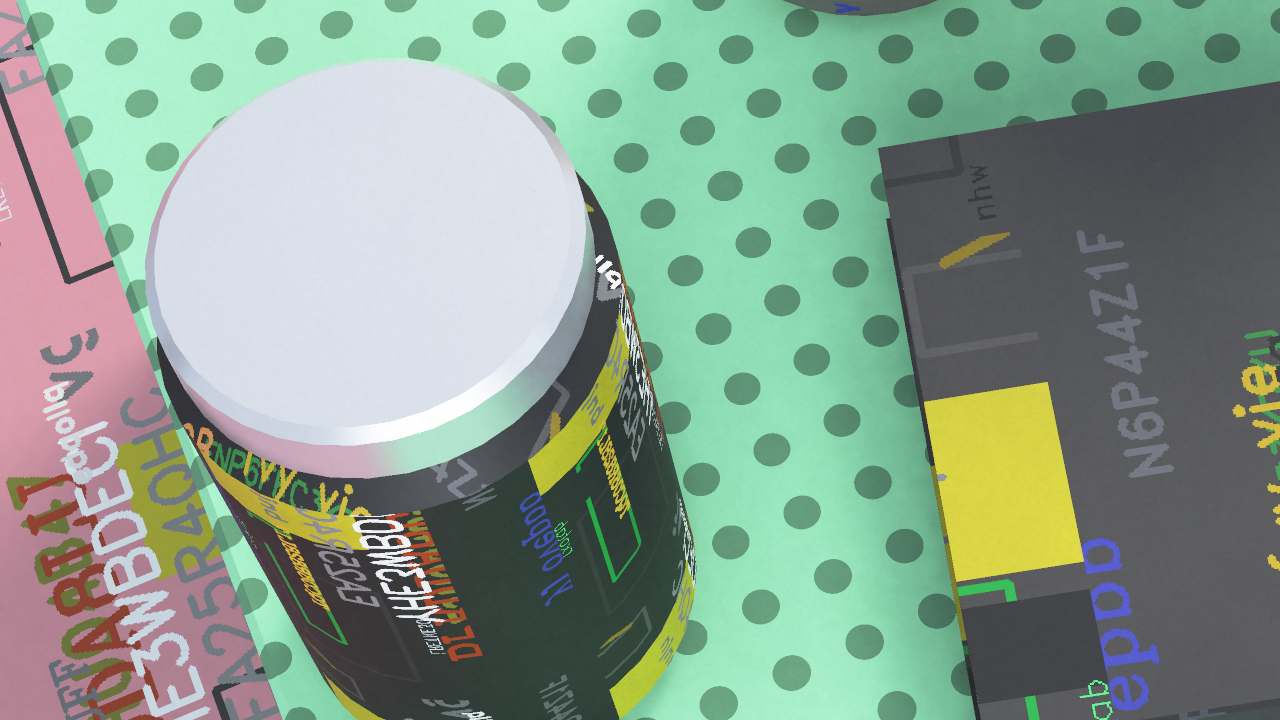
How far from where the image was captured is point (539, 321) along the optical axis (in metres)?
0.470

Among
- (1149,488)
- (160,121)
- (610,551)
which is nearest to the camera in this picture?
(610,551)

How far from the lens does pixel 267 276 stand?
1.573 feet

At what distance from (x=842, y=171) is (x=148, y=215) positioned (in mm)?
142

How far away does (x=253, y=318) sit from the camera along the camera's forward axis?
0.476 meters

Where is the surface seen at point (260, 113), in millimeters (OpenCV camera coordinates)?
(-59, -39, 494)

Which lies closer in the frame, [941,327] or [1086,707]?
[1086,707]

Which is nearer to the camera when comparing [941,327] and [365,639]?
[365,639]

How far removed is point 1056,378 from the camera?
22.49 inches

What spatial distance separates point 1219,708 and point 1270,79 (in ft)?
0.486

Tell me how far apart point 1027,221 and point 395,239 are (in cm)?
15.4

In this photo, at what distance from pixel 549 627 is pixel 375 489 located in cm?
6.1

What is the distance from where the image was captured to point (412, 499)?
1.572 feet

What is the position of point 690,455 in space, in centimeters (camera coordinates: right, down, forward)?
(1.0, 1.8, 60.4)

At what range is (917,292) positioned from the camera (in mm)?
583

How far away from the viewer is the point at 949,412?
0.571 meters

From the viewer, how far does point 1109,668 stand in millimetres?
543

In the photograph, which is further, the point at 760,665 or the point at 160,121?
the point at 160,121

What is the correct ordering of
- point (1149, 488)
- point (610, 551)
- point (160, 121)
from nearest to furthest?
point (610, 551)
point (1149, 488)
point (160, 121)

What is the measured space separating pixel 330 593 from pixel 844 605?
4.49 inches

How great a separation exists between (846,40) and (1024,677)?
0.158m

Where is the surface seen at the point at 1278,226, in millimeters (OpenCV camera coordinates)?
(117, -25, 580)

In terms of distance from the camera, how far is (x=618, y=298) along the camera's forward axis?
49.3 centimetres
